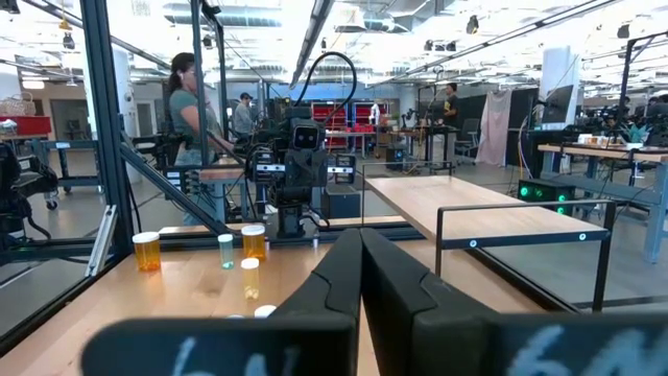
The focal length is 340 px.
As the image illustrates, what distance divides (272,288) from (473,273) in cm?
36.5

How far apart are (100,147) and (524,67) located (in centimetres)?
537.8

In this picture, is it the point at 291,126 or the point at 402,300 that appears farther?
the point at 291,126

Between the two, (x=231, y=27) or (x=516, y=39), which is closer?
(x=231, y=27)

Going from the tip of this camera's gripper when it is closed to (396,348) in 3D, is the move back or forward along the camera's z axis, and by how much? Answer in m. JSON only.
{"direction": "back", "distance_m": 0.034}

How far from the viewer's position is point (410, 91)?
482.1cm

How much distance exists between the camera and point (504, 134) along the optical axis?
4.243 meters

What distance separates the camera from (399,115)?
15.558 feet

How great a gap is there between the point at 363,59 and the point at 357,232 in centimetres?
483.6

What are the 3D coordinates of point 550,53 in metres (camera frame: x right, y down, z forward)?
(2.606, -1.586, 4.017)

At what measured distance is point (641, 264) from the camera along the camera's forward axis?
254.6 centimetres

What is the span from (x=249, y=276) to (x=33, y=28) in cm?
491.2

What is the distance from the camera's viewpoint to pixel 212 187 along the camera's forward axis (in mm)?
2159

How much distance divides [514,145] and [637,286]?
2.288 meters

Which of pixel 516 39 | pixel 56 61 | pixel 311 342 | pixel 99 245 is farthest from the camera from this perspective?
pixel 516 39

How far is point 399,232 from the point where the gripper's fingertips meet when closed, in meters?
0.703

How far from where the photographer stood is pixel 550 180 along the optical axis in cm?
352.1

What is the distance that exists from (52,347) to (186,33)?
15.065 feet

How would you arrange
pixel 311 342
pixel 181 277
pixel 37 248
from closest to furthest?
pixel 311 342 < pixel 181 277 < pixel 37 248

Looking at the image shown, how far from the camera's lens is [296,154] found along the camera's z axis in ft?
1.978

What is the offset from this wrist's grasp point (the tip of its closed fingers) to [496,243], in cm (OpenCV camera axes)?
(16.6, 4.5, 25.7)

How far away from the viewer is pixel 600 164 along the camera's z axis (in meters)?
3.462

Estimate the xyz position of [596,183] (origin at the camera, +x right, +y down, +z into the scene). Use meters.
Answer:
(2.457, -0.022, 3.122)

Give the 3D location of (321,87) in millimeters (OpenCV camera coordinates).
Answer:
(-150, -1224, 4201)

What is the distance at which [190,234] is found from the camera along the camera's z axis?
796 mm

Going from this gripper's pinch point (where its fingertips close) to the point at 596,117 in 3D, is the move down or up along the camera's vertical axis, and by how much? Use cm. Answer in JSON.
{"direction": "up", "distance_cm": 68.6}

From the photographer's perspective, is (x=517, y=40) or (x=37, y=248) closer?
(x=37, y=248)
